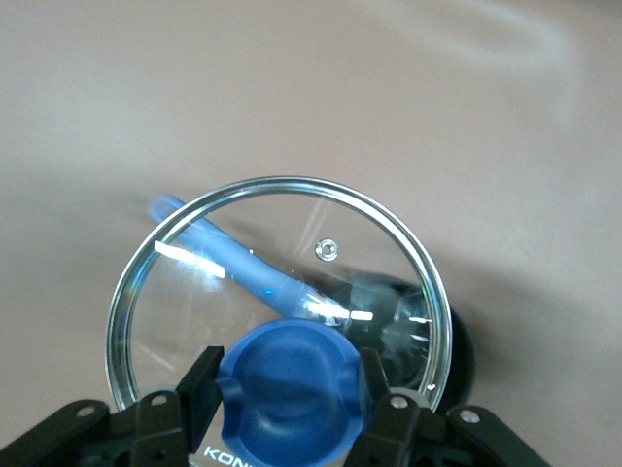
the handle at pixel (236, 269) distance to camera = 12.9 in
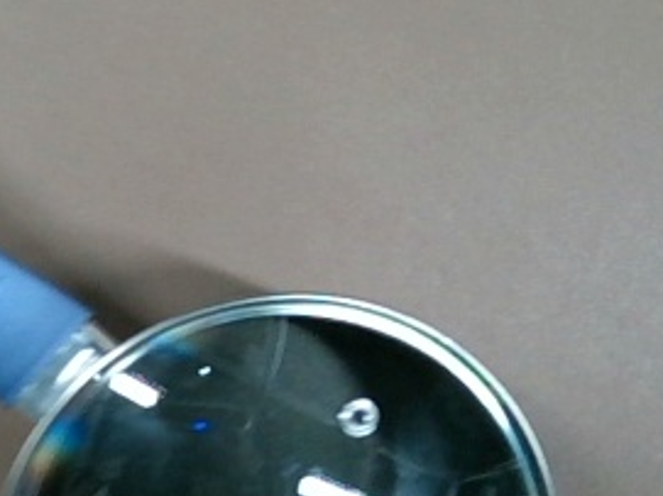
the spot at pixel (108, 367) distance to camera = 10.2 in
